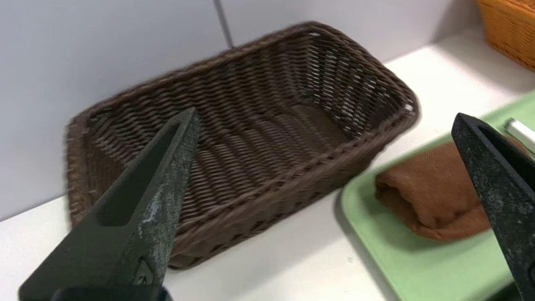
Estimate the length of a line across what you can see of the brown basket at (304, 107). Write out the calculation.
Actual span ~ 18.7 cm
Edges: (196, 63), (275, 222)
Span in the image = sqrt((275 - 196)**2 + (222 - 63)**2) = 178 px
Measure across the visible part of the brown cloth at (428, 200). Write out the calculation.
Actual span ~ 7.4 cm
Edges: (410, 158), (446, 240)
Span in the image = sqrt((446 - 410)**2 + (240 - 158)**2) = 90 px
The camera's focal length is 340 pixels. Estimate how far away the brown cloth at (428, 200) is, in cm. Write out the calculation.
Distance = focal length * actual span / span in the image = 340 * 7.4 / 90 = 28.0 cm
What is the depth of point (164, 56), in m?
0.356
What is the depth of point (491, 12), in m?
0.446
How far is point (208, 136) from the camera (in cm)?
41.2
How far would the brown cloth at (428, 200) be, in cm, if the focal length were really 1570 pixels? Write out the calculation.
Distance = focal length * actual span / span in the image = 1570 * 7.4 / 90 = 129.1 cm
